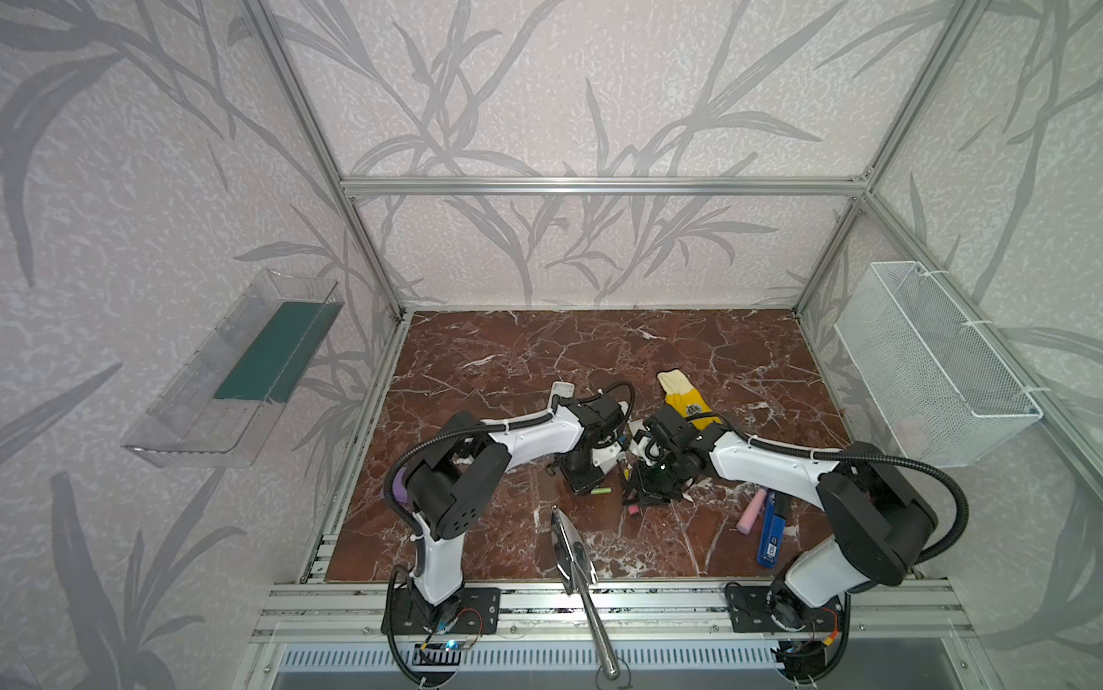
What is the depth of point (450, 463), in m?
0.527
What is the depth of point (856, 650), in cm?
71.8
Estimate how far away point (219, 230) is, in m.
0.674
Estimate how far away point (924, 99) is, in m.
0.818
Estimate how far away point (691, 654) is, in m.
0.721
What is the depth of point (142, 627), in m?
0.556
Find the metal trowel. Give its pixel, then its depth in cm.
(575, 566), 80.8 cm
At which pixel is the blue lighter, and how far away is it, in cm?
(772, 530), 80.8 cm
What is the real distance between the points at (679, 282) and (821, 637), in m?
0.862
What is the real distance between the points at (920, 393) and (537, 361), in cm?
83.4
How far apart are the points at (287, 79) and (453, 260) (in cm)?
49.8
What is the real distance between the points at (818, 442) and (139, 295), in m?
1.242
